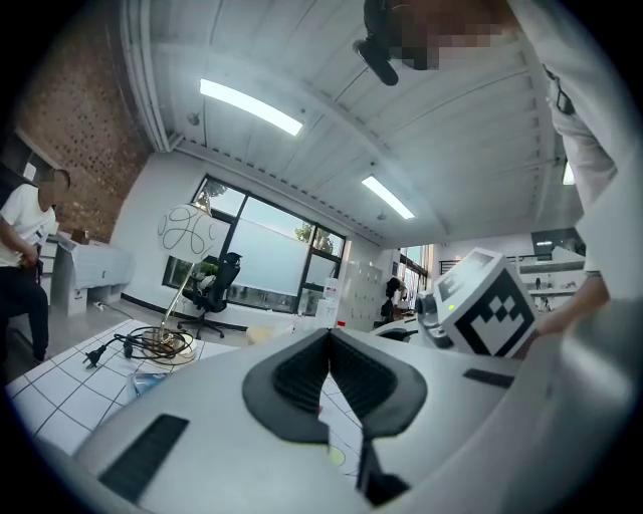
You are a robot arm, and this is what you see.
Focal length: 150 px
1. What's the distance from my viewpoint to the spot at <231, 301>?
around 250 centimeters
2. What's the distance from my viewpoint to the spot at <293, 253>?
around 326 centimeters
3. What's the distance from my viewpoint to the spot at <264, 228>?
around 295 centimeters
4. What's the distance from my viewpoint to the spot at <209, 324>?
around 183 centimeters
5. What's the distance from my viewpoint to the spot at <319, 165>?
around 215 centimeters
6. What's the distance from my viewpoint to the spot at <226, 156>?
around 215 centimeters
